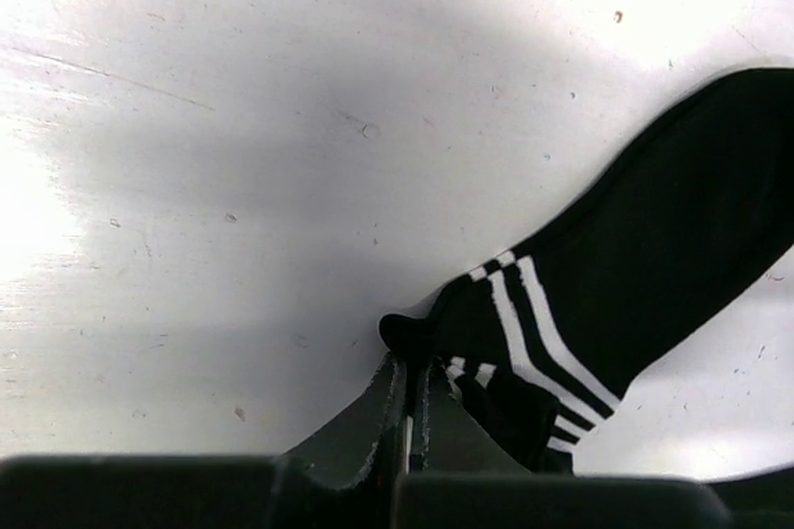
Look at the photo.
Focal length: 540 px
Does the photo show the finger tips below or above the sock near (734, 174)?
Below.
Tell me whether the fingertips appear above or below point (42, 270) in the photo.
Below.
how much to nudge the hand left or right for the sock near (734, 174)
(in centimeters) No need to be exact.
Right: 11 centimetres.
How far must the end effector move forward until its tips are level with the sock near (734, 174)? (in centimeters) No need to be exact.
7 centimetres.
